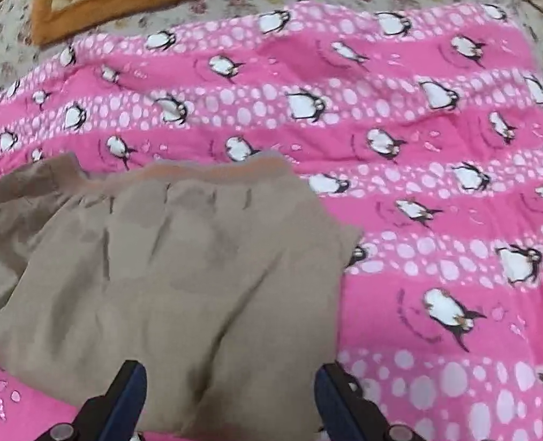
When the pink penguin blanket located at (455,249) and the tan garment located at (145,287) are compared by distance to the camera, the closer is the tan garment.
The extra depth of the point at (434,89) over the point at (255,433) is twenty-four centimetres.
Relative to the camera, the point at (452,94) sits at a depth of thirty-seven centimetres.
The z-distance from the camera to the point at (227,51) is forty-five centimetres.
